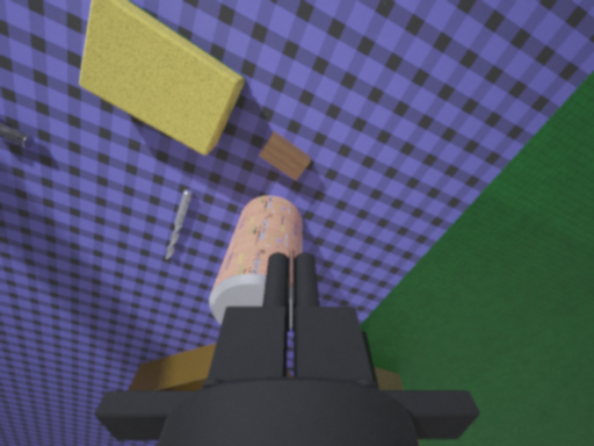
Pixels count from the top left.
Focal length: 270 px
**Question:** Looking at this photo, is the surface at (34, 362) farther from the camera than the surface at (495, 310)? Yes or no?
**Answer:** No

**Question:** Can you tell me whether the sponge at pixel (158, 74) or the bolt at pixel (15, 135) is closer to the camera?
**Answer:** The sponge

**Question:** What's the distance to the surface at (482, 361) from the camera position (centimeters)?
**Answer:** 193.7 centimeters

**Question:** whats closer to the camera the can at pixel (252, 250) or the block at pixel (284, 156)
**Answer:** The can

**Question:** Could you tell me how far apart the block at pixel (284, 156) and the sponge at pixel (158, 74) really are (centimeters)?
**Answer:** 10.8 centimeters

**Question:** In this image, which is closer: the surface at (64, 393) or the surface at (12, 319)?
**Answer:** The surface at (12, 319)

**Question:** Is the surface at (232, 62) more distant from the camera than 10 centimeters? Yes or no?
**Answer:** Yes

